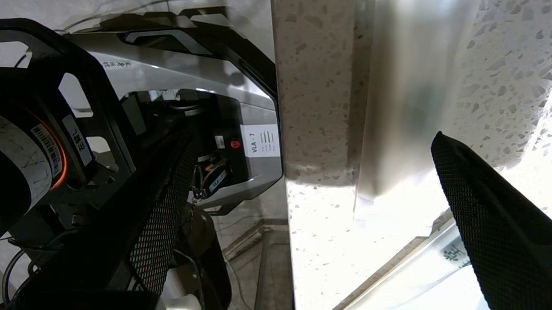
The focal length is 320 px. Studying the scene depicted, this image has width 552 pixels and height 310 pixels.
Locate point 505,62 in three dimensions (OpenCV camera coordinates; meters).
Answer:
(0.094, -0.038, 0.127)

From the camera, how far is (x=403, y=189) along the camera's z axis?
0.166 m

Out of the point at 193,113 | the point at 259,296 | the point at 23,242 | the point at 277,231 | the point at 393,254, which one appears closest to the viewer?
the point at 393,254

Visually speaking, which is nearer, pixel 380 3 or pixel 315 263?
pixel 380 3

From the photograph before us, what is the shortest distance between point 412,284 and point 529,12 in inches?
6.29

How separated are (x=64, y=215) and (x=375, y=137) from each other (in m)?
0.309

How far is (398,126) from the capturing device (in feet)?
0.482

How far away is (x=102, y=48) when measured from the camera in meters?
0.780

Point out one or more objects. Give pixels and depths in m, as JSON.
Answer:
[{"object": "long packet", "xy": [408, 101], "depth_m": 0.140}]

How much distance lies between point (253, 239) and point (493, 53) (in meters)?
1.382

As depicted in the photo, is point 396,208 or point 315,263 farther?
point 315,263

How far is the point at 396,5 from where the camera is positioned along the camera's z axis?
0.120 meters

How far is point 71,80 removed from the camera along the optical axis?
23.3 cm

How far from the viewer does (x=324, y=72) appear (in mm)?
137

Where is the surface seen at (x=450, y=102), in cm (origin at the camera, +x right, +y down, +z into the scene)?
(7.7, -2.3, 13.9)

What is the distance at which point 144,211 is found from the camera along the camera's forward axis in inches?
3.37

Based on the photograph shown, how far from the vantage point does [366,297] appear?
8.40 inches

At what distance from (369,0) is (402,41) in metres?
0.021
